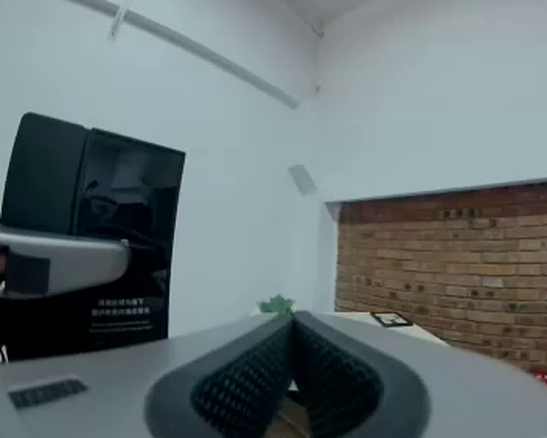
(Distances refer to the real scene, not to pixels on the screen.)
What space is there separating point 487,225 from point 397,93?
0.918 m

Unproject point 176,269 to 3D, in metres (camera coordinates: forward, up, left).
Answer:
(1.069, -0.242, 0.456)

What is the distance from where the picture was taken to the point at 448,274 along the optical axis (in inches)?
40.64

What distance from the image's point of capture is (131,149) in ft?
0.469

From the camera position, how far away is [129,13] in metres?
0.818

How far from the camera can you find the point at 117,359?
0.068 m

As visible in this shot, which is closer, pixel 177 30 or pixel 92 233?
pixel 92 233

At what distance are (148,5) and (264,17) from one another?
0.861 metres

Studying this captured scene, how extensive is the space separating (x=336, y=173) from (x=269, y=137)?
0.504 meters

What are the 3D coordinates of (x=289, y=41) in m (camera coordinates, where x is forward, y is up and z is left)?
(1.518, 1.382, -0.108)

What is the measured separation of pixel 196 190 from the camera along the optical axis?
3.768ft

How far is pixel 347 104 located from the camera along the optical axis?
1473mm

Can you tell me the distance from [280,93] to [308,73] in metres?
0.417

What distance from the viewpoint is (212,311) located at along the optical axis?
1174 mm

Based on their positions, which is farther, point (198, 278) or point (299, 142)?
point (299, 142)

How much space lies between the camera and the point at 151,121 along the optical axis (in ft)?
3.261

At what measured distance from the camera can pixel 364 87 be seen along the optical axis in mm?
1376

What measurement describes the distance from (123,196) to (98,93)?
1.100 m

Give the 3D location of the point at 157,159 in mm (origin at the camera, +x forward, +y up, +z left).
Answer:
(155, 41, 83)

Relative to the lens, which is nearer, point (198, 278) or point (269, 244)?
point (198, 278)

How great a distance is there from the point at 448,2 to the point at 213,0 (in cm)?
153.4
